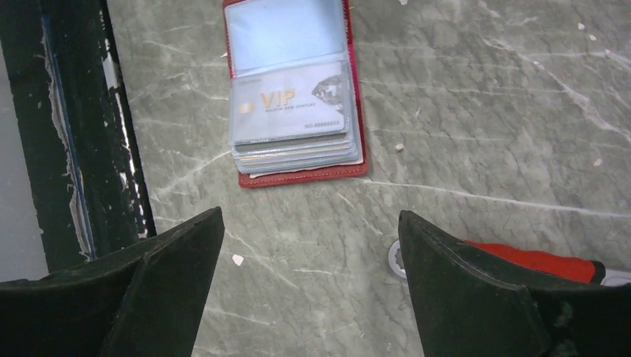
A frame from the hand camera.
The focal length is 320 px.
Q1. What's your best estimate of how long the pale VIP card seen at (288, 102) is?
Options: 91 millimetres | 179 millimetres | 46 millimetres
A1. 91 millimetres

